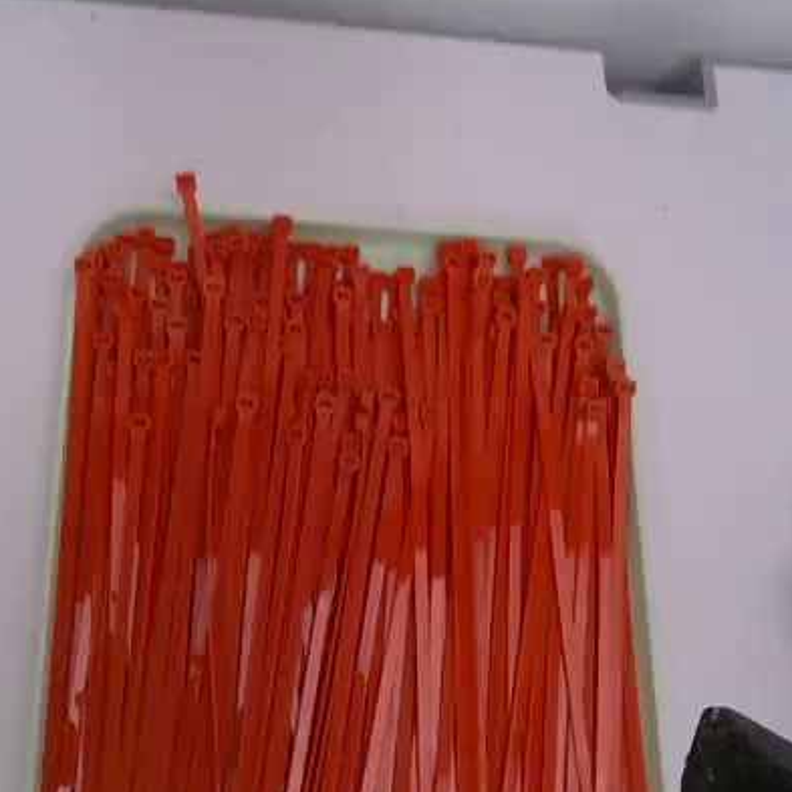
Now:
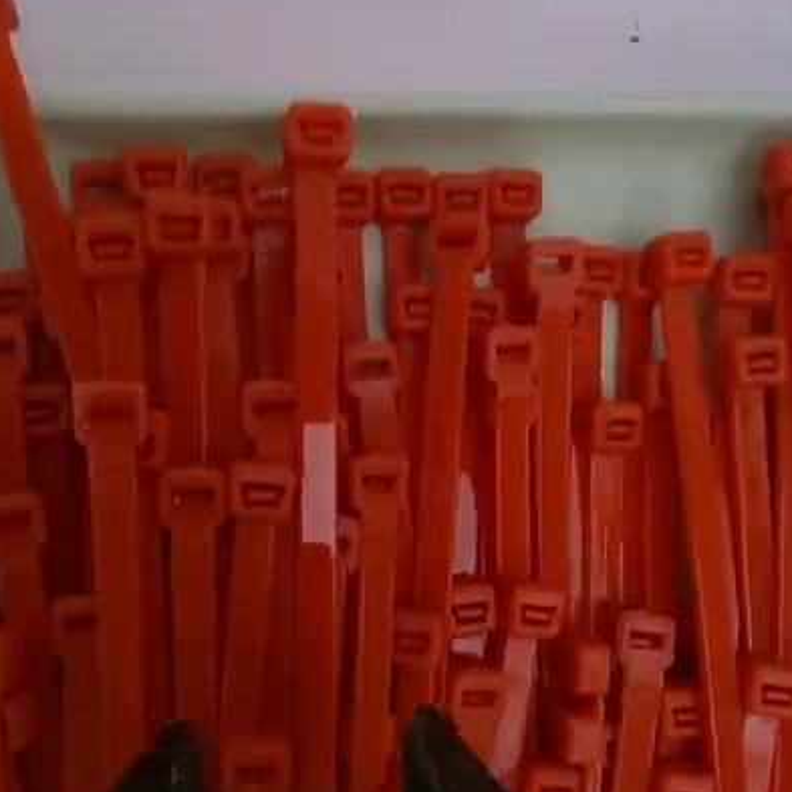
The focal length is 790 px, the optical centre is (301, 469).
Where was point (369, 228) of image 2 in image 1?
[300, 259]
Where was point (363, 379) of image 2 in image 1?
[293, 301]
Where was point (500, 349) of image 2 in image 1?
[338, 294]
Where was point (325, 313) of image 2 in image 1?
[281, 275]
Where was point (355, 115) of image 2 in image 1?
[297, 224]
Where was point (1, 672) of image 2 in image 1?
[170, 363]
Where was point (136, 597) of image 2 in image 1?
[213, 348]
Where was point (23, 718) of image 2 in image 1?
[173, 381]
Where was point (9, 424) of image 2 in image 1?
[178, 299]
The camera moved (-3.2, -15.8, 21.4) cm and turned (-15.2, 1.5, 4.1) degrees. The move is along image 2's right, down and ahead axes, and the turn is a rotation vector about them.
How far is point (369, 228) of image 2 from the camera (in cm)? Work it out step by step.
Same point in image 1: (300, 259)
Lens distortion: small
Without the rotation = (300, 259) rotated by (15.2, -1.5, -4.1) degrees = (253, 13)
Shift in y = 13 - 228 = -215 px
Pixels from centre = 13 - 469 = -456 px
Depth = (focal length · move down - pixels from centre · move ahead) / shift = (790 · (-15.8) - (-456) · 21.4) / (-215) = (-12482 - (-9758.4)) / (-215) = -2723.6 / (-215) = 12.7 cm
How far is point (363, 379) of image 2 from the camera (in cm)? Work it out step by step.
Same point in image 1: (293, 301)
Lens distortion: small
Without the rotation = (293, 301) rotated by (15.2, -1.5, -4.1) degrees = (249, 65)
Shift in y = 65 - 379 = -314 px
Pixels from centre = 65 - 469 = -404 px
Depth = (focal length · move down - pixels from centre · move ahead) / shift = (790 · (-15.8) - (-404) · 21.4) / (-314) = (-12482 - (-8645.6)) / (-314) = -3836.4 / (-314) = 12.2 cm
